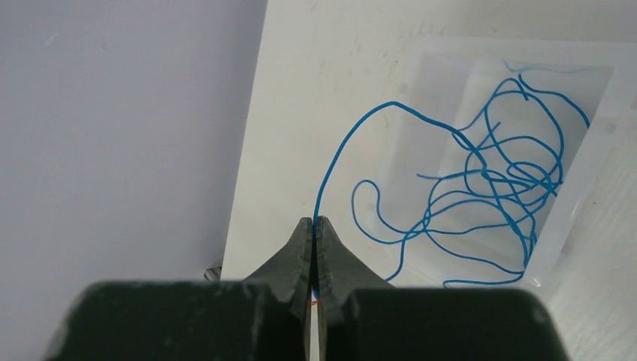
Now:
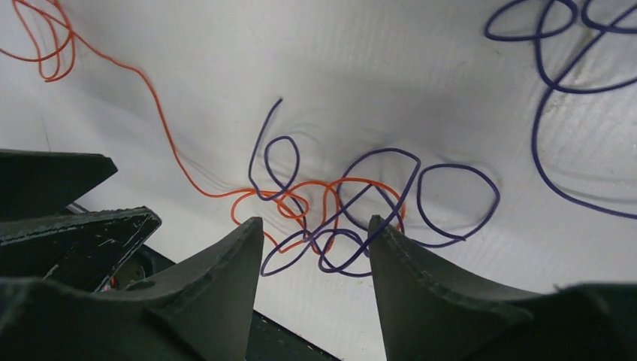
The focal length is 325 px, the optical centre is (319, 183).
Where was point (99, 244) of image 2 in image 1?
moved
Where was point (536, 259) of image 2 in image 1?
out of view
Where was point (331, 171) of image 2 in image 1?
out of view
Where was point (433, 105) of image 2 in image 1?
out of view
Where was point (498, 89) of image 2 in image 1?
out of view
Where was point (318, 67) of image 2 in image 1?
out of view
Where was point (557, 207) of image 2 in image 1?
out of view
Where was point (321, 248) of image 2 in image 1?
out of view
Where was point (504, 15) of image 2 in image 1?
out of view
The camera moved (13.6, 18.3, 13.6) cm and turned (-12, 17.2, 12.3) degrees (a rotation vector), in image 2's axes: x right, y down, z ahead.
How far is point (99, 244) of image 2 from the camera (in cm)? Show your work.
Same point in image 1: it moved, so can't triangulate
Depth by eye ≈ 15.2 cm
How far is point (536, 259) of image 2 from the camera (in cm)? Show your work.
Same point in image 1: out of view, so can't triangulate
Depth by eye ≈ 15.5 cm
